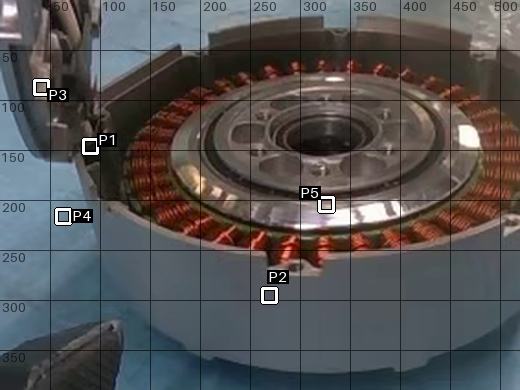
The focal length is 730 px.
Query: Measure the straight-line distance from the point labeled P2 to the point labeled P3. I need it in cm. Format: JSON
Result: {"result_cm": 4.3}
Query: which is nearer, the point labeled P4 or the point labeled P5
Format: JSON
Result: {"result": "point labeled P5"}
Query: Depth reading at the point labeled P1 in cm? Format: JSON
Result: {"result_cm": 13.9}
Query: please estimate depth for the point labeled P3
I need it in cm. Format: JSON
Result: {"result_cm": 9.8}
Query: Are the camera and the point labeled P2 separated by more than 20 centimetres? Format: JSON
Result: {"result": false}
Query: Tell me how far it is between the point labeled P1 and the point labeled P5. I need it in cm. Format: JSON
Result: {"result_cm": 4.7}
